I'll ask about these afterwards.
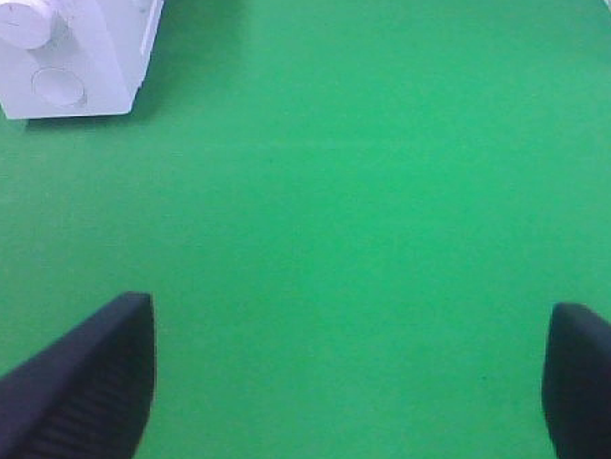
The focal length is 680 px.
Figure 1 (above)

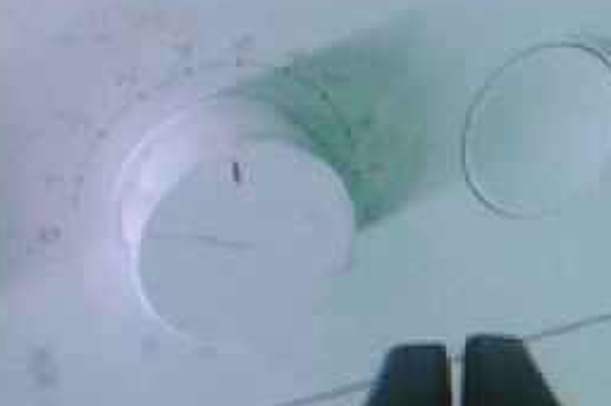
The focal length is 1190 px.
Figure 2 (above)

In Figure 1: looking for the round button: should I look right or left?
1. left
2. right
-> 1
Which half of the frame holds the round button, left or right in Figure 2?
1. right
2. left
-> 1
